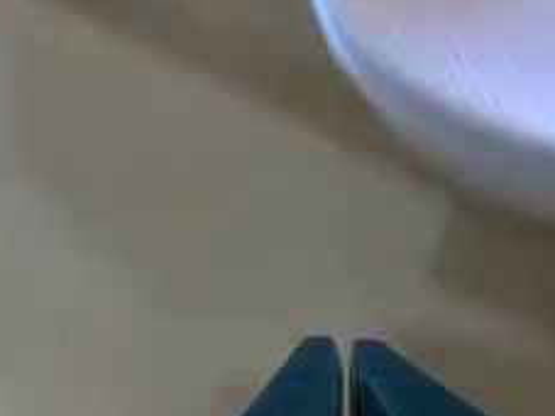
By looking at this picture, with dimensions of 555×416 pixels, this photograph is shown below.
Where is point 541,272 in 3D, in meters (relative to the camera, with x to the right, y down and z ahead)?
(0.041, 0.010, 0.122)

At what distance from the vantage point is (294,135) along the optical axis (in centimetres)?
14.2

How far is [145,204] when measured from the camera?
15.0cm

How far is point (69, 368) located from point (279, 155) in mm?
57

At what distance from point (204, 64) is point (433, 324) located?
6.4cm

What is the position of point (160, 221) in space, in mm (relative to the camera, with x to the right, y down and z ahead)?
(-22, 3, 148)

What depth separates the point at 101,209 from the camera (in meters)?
0.154

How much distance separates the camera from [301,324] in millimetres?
135

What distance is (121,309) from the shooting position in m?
0.148

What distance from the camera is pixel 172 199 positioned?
5.84 inches

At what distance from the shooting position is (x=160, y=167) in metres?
0.150

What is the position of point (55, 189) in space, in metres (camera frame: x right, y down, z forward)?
(-0.044, -0.003, 0.158)

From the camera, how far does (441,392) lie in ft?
0.285

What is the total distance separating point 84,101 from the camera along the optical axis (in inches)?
6.28

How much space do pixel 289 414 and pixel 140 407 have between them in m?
0.071

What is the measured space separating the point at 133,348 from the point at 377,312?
0.046m
